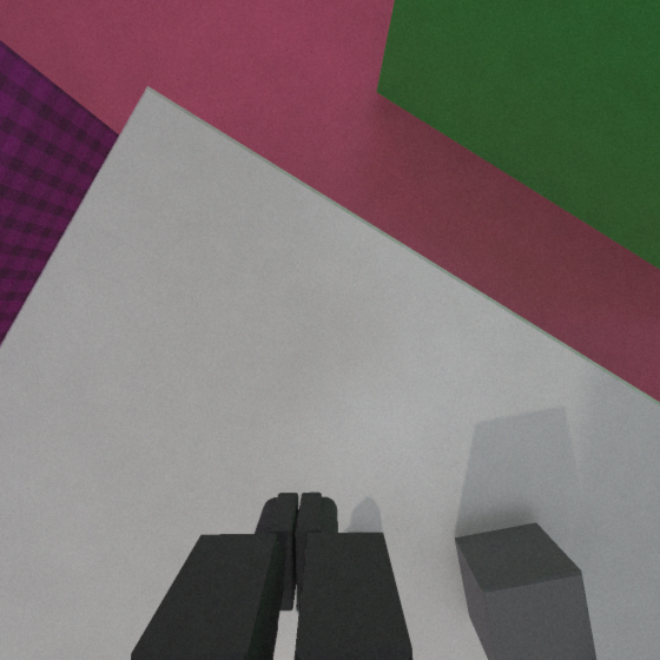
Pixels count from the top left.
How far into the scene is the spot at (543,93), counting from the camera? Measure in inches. I'd estimate 23.2 inches.
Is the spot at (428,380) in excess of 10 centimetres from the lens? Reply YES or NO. YES
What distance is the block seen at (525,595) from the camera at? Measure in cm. I'd estimate 18.1 centimetres.
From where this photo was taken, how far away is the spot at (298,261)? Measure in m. Approximately 0.216 metres.
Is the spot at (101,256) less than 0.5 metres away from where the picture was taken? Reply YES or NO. YES
